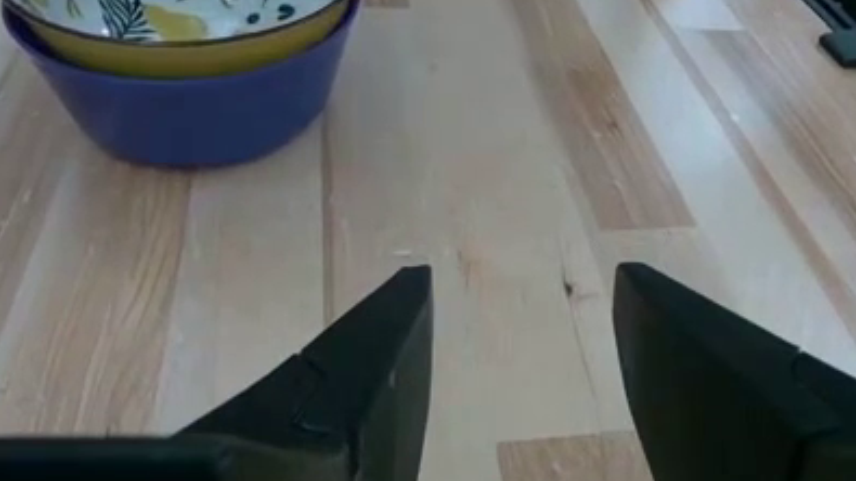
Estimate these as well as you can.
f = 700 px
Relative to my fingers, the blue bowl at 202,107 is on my left.
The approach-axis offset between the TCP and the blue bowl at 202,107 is 11.6 centimeters.
